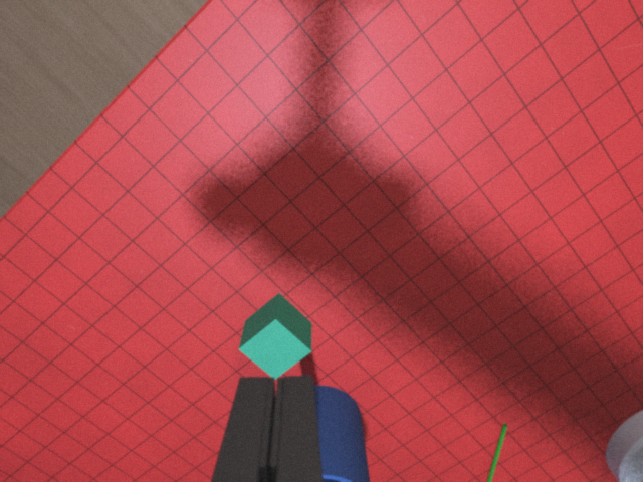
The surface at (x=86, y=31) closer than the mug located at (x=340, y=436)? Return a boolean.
false
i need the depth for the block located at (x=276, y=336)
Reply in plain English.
It's roughly 279 mm from the lens.
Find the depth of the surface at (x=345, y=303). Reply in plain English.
Approximately 307 mm.
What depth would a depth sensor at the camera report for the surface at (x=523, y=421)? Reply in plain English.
Close to 352 mm.
